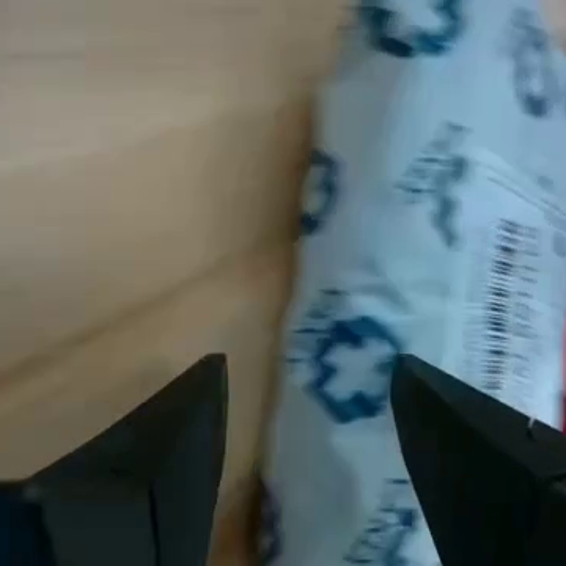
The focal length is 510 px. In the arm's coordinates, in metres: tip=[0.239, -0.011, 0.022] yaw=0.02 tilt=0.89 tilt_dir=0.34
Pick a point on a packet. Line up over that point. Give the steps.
Packet: pixel (434, 269)
Spot straight below the gripper: (234, 360)
Offset right in the image ≈ 0.032 m
Offset up in the image ≈ 0.022 m
Image right, in the arm's axes = (cos(yaw), sin(yaw)) = (cos(0.02), sin(0.02)) = (1.000, 0.020)
Image up, in the arm's axes = (-sin(yaw), cos(yaw)) = (-0.020, 1.000)
Move = offset right × image right + offset up × image up = 0.032 × (1.000, 0.020) + 0.022 × (-0.020, 1.000) = (0.032, 0.023) m
Target = tip + move = (0.239, -0.011) + (0.032, 0.023) = (0.271, 0.012) m
Length of the move = √(0.032² + 0.023²) = 0.039 m
Already lined up (within 0.02 m)? 0.039 ≥ 0.02, so no
